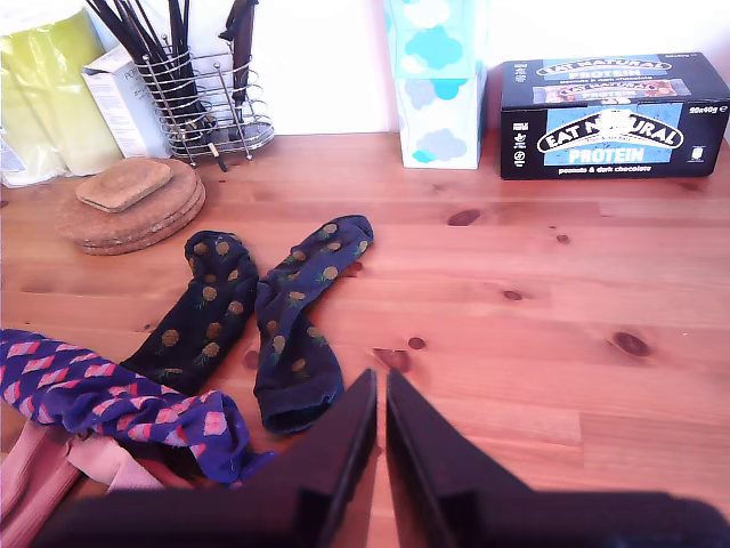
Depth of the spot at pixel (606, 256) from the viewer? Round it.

51 centimeters.

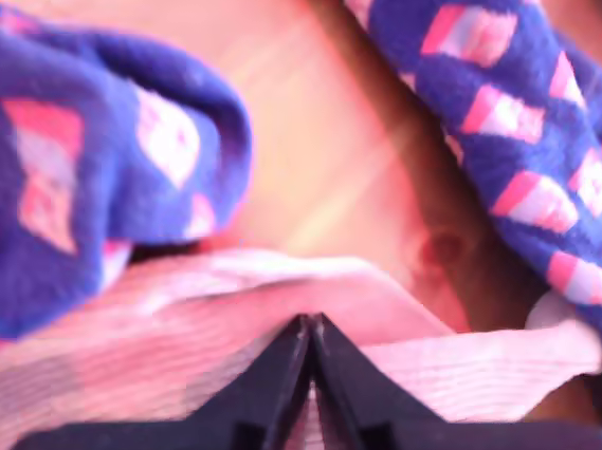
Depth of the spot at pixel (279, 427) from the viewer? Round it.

8 centimeters.

